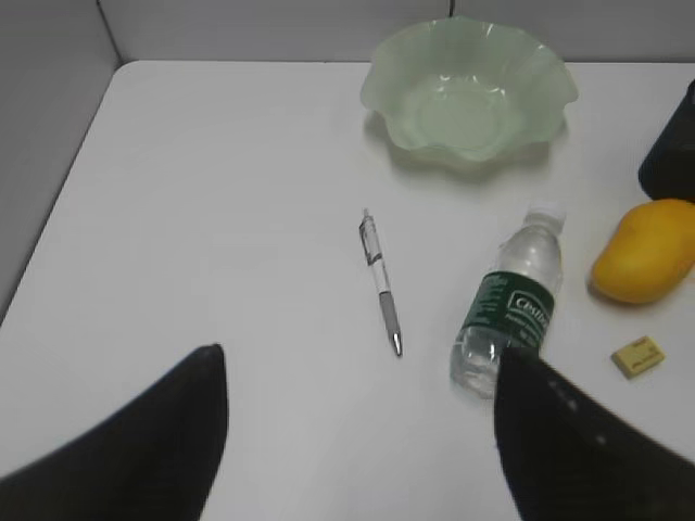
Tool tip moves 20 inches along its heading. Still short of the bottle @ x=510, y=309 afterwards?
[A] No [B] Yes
[A] No
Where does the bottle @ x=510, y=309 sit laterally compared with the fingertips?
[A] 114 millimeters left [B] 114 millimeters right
[B] 114 millimeters right
